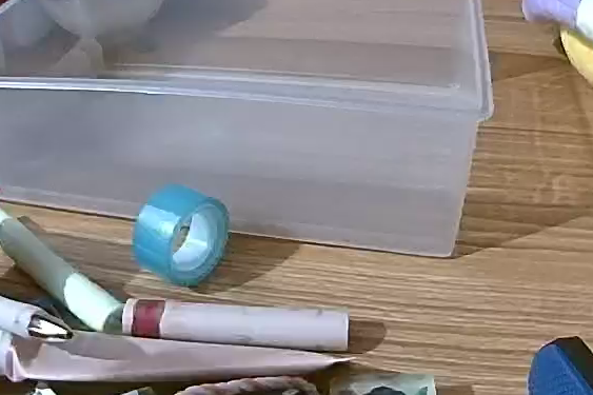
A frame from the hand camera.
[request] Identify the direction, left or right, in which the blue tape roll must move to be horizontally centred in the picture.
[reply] right
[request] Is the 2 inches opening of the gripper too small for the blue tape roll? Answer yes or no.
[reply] no
